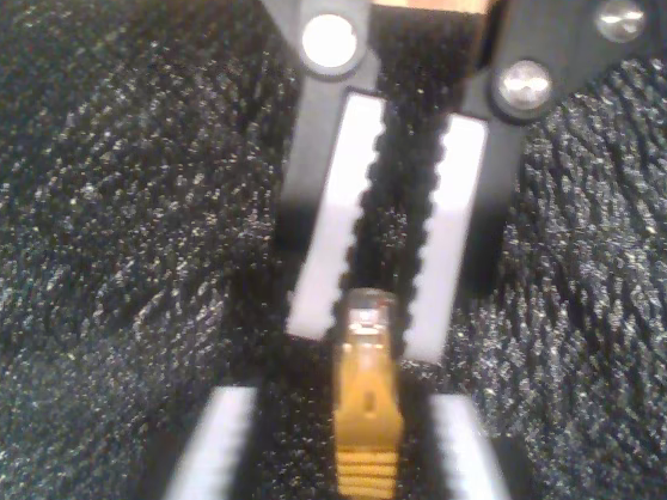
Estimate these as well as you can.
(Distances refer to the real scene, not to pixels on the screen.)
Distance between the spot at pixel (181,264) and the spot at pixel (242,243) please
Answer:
roughly 3.2 cm
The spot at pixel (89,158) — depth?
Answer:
roughly 38.0 cm
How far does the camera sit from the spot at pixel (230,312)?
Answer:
roughly 36.1 cm
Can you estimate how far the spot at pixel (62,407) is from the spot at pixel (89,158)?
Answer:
roughly 12.5 cm
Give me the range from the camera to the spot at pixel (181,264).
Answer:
roughly 36.7 cm
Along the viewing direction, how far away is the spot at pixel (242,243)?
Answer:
roughly 37.0 cm
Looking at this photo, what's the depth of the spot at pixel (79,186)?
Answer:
roughly 37.7 cm
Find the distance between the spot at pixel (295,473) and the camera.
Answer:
roughly 34.4 cm
